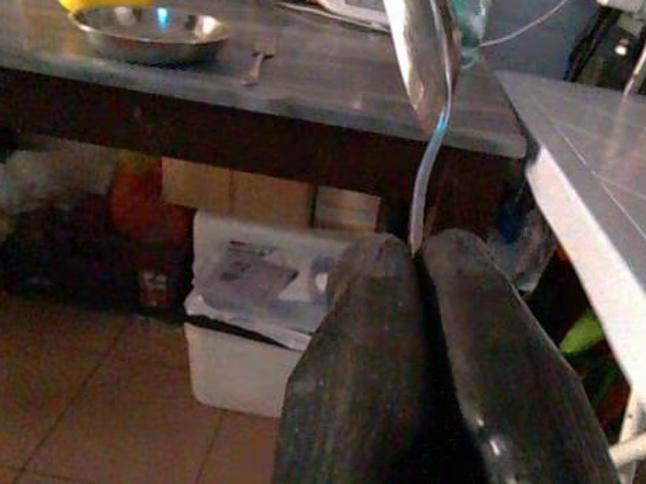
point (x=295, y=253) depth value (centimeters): 108.9
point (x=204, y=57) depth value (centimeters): 56.9
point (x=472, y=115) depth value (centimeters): 55.0
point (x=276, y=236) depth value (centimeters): 110.0
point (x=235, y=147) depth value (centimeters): 57.6
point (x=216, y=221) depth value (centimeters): 112.6
